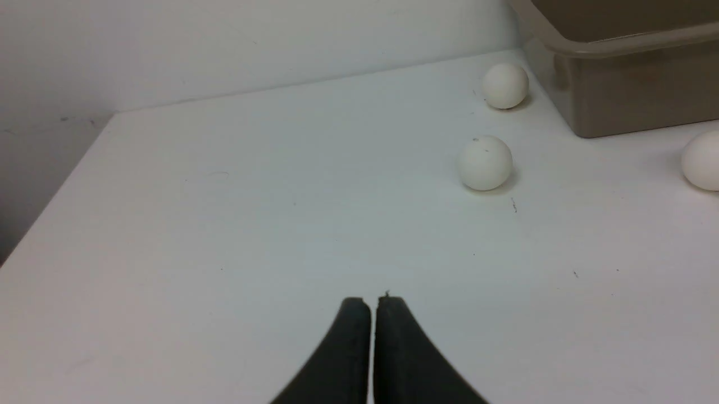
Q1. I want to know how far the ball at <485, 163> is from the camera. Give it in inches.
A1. Close to 14.0 in.

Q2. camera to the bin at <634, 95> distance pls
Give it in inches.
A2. The camera is 14.6 in from the bin at <634, 95>.

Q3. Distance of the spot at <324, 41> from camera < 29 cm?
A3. No.

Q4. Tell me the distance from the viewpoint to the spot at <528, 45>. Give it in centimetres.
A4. It's about 49.4 cm away.

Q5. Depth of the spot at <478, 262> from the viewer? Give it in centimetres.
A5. Approximately 32.6 cm.

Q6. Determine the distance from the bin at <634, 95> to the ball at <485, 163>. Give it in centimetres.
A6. The distance is about 12.3 cm.

